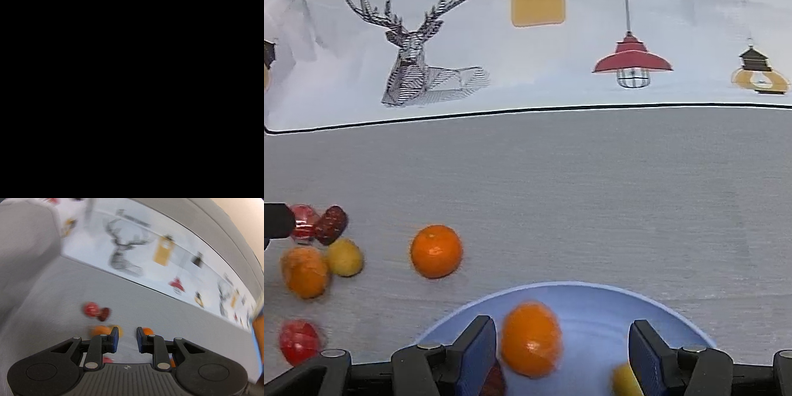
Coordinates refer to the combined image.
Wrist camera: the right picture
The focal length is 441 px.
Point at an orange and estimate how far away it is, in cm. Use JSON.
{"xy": [530, 341], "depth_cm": 22.5}
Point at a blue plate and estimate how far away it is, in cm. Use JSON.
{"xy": [596, 302], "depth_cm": 24.7}
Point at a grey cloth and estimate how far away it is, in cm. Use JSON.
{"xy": [684, 197], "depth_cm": 32.1}
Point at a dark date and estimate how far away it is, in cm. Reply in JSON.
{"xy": [331, 224], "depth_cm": 31.7}
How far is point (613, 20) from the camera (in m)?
0.44
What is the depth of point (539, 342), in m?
0.23
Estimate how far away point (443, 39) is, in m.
0.46
